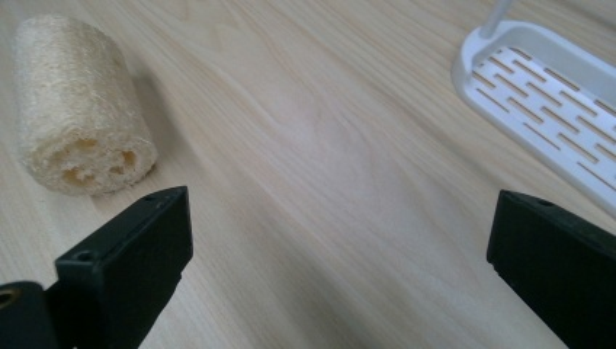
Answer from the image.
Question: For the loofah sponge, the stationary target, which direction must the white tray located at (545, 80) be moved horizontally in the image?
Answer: left

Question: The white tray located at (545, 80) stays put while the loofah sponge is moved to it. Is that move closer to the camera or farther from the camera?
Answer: farther

